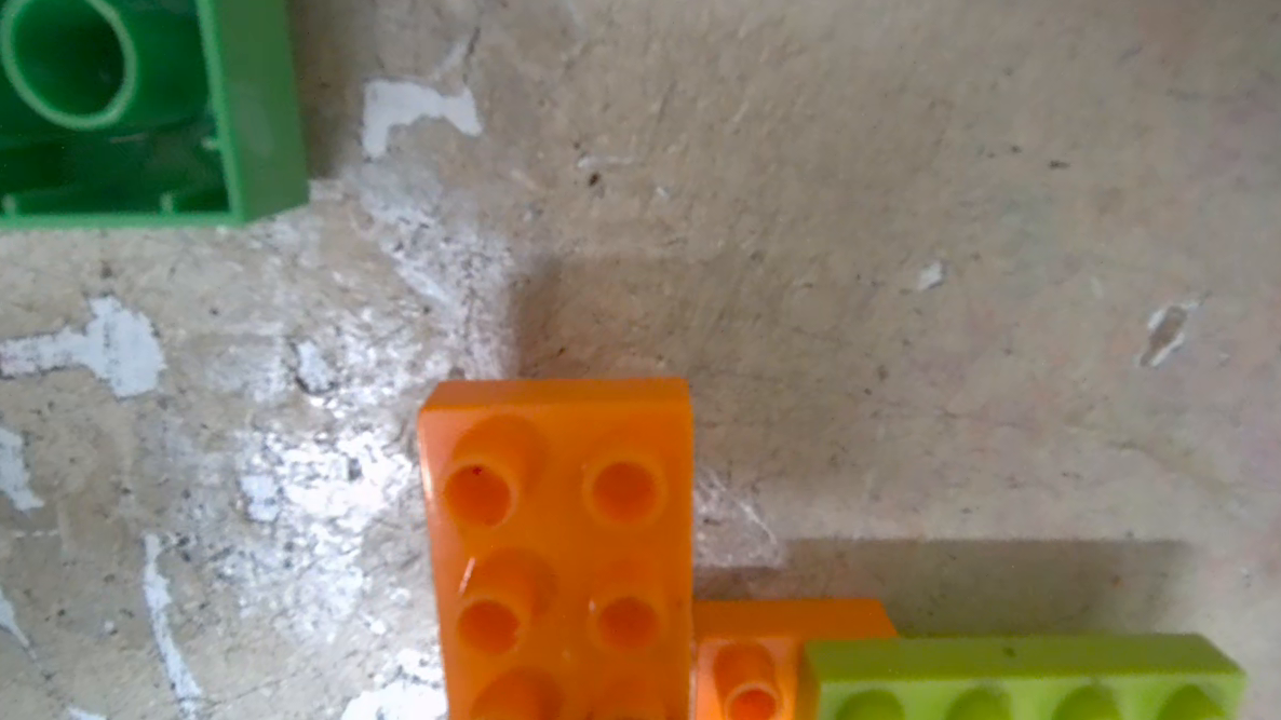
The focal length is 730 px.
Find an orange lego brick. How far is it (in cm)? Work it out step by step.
Location: (553, 462)
Edge pixels: (441, 631), (691, 627)
Apparent size = sqrt((691 - 441)^2 + (631 - 627)^2) = 250 px
Physical size ≈ 3.0 cm
Depth = focal length * physical size / apparent size = 730 * 3.0 / 250 = 8.8 cm
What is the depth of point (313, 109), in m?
0.095
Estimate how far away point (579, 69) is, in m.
0.095
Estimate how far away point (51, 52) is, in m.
0.076
